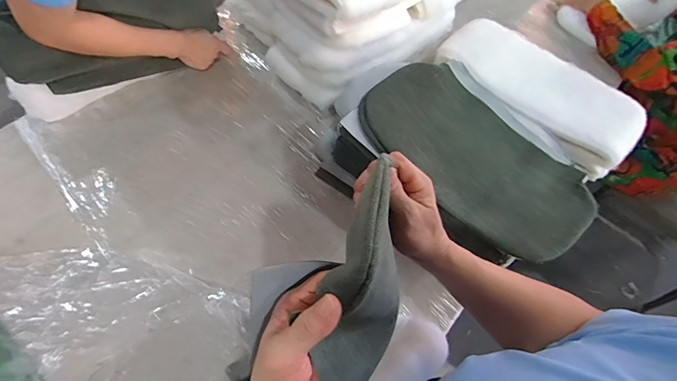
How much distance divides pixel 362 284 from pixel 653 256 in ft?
5.86

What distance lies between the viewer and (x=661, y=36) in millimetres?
1313

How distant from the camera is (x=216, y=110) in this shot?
0.93 m

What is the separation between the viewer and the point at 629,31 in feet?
3.37

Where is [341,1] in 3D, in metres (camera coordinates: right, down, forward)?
(0.005, -0.329, 0.664)

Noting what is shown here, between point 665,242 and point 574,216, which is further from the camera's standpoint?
point 665,242

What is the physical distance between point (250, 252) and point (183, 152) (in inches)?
11.54

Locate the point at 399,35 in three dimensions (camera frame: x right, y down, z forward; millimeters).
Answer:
(142, -362, 888)

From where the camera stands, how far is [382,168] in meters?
0.36

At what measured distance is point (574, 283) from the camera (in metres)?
1.49

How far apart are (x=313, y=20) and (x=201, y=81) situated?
364 mm

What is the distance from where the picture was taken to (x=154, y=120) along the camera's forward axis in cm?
89.3

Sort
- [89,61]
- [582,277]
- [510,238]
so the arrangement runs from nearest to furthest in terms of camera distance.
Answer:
[510,238] < [89,61] < [582,277]

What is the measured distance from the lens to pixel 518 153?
759 mm

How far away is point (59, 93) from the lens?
32.23 inches

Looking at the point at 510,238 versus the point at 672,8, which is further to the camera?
the point at 672,8

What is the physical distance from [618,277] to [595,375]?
158.4cm

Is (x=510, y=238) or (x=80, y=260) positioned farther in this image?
(x=80, y=260)

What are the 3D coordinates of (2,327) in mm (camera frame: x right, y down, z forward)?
(-590, 240, 670)

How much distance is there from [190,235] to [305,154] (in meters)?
0.30

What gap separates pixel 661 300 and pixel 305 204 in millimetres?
1524

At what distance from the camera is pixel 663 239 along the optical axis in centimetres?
154.4

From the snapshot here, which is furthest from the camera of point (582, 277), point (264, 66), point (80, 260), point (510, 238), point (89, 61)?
point (582, 277)
